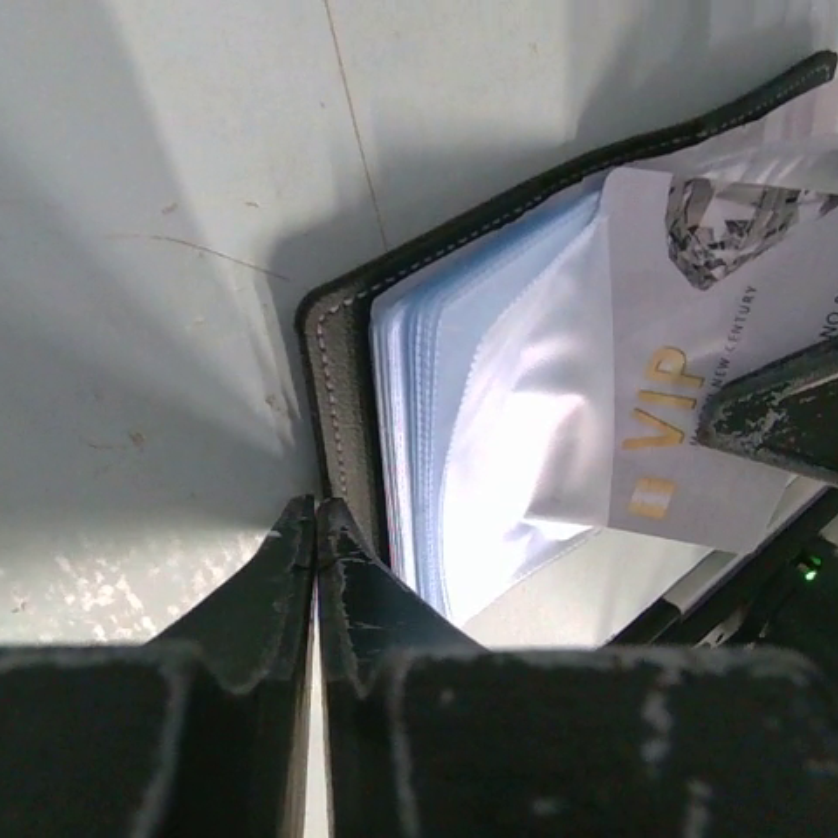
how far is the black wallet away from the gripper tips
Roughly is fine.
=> 4 cm.
